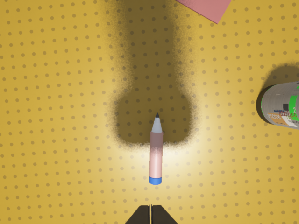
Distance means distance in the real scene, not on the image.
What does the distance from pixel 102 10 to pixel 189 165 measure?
0.771ft

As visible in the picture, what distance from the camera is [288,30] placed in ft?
0.935

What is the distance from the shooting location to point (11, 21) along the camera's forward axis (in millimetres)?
300

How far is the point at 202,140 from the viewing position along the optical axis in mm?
296

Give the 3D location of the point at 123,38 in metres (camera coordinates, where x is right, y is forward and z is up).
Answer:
(-0.034, 0.294, 0.097)

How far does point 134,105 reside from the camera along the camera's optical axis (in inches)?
11.73

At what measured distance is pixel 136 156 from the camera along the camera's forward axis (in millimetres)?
301

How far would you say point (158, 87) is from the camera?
29.5 centimetres

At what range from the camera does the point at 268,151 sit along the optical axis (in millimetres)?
293

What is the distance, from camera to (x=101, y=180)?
304 millimetres

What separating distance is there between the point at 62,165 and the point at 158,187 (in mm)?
135

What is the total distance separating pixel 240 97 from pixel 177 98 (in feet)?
0.267

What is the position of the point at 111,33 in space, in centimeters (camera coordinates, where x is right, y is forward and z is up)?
(-4.9, 29.5, 10.4)

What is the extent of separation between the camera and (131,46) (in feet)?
0.966

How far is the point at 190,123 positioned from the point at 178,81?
0.058 meters

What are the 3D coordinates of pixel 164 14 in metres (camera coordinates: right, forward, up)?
(0.021, 0.291, 0.127)
